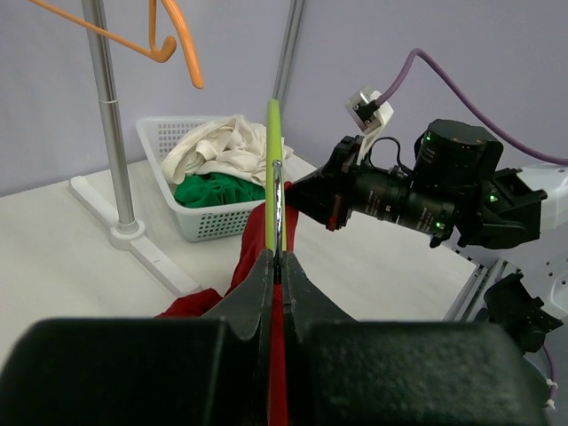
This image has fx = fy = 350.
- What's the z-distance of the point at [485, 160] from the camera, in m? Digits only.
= 0.331
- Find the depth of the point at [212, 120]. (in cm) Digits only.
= 82.1
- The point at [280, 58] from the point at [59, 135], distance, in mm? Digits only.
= 602
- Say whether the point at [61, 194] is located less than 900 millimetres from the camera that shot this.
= yep
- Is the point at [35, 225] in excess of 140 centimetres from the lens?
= nope
